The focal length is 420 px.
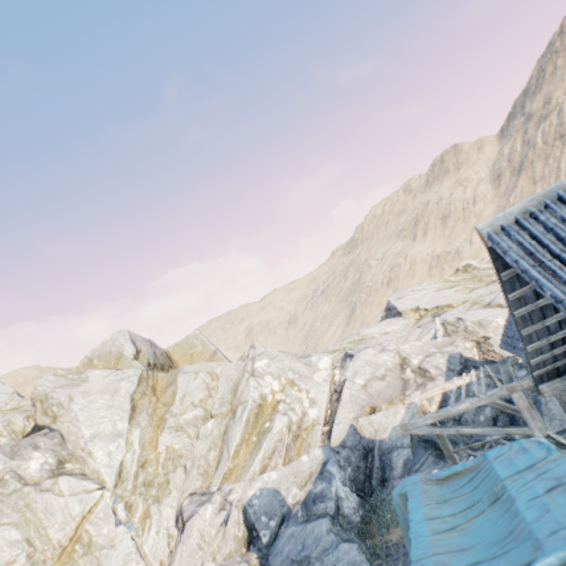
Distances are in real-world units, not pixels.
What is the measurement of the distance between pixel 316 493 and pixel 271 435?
3.77m

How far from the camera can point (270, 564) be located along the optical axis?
13211 millimetres

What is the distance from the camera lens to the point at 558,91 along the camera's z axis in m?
78.0

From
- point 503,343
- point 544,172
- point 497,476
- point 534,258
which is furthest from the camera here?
point 544,172

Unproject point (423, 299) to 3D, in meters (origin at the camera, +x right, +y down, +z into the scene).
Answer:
(9.53, 1.27, 29.56)

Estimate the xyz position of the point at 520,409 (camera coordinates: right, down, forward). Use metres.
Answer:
(5.68, 3.09, 10.39)

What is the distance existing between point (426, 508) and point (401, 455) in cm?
1079

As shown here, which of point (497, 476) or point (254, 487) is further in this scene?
point (254, 487)

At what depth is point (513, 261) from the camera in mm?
5494

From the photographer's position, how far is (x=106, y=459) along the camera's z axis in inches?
804

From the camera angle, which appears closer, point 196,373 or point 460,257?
point 196,373

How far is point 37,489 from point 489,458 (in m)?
21.1

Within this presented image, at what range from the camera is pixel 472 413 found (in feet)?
51.2

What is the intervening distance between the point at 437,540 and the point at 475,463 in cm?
209

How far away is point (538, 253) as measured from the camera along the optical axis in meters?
5.39

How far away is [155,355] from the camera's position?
28528mm

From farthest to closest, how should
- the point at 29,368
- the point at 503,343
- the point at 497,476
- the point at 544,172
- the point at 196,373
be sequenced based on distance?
the point at 29,368 → the point at 544,172 → the point at 196,373 → the point at 503,343 → the point at 497,476

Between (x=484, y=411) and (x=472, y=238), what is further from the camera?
(x=472, y=238)

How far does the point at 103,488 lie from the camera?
19500 millimetres

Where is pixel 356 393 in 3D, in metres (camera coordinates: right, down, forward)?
(3.32, 5.16, 19.42)

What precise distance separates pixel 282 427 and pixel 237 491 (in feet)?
10.7

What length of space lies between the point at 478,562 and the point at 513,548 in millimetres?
420

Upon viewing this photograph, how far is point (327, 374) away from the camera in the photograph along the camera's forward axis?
20.4 meters
